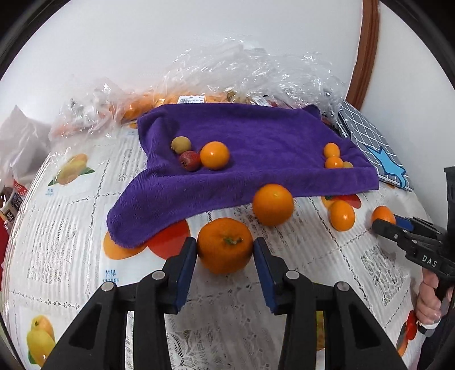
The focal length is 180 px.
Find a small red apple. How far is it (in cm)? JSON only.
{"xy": [190, 159], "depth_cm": 18.9}
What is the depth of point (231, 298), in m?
0.115
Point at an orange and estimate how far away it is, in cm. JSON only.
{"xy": [272, 202], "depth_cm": 14.8}
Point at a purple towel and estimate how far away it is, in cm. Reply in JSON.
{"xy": [275, 145], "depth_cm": 26.8}
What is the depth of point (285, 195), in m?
0.149
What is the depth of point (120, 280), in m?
0.110
